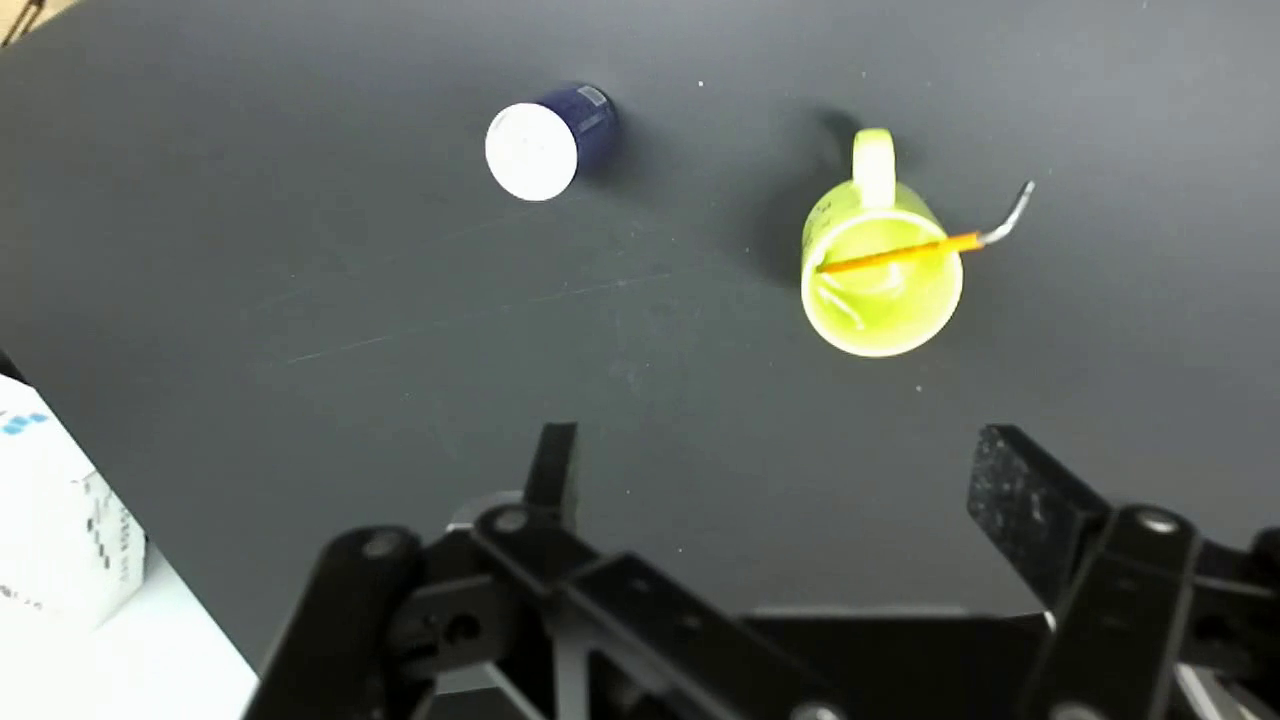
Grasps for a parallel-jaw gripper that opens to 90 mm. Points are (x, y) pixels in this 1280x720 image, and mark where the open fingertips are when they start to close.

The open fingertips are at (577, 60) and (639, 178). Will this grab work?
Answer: No

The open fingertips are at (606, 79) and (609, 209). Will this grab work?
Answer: No

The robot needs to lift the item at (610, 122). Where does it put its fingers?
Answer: [[516, 84], [578, 198]]

